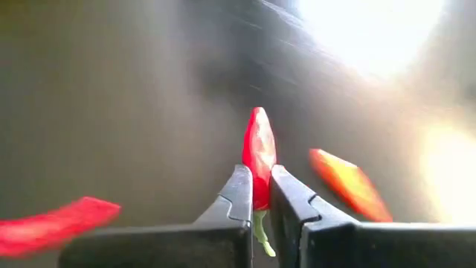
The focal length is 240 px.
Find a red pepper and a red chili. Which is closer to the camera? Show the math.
Red pepper: at (35, 233), depth ≈ 13.2 cm
Red chili: at (258, 160), depth ≈ 10.4 cm
Compare the depths: 10.4 < 13.2
Closer to the camera: red chili
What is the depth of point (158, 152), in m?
0.16
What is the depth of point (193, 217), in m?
0.15
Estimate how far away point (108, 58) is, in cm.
17.7
